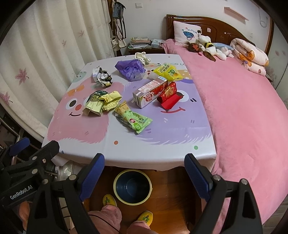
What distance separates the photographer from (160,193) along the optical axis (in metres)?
0.757

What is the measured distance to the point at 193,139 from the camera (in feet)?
0.976

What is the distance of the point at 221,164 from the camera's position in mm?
376

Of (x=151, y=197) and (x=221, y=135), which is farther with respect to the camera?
(x=151, y=197)

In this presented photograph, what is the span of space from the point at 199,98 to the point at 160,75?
0.173 metres

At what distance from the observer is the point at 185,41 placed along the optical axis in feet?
3.201

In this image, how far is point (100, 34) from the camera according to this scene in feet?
2.188

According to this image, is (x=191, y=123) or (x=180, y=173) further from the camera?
(x=180, y=173)

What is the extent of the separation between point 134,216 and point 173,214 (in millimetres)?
327

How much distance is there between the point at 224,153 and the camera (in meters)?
0.389

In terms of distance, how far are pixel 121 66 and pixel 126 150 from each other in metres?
0.388

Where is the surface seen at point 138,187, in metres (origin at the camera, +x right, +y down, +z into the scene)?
(-0.050, 0.511, 0.778)

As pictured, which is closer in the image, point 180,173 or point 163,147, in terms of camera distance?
point 163,147

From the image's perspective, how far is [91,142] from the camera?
0.318 meters

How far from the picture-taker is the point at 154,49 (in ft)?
3.606

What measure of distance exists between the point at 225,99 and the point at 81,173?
2.506 feet

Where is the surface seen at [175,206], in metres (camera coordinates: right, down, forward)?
(0.253, 0.670, 0.684)

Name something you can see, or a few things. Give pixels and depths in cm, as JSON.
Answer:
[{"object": "green plastic snack packet", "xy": [134, 120], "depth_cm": 32.0}, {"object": "cartoon-print counter", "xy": [162, 149], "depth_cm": 29.1}]
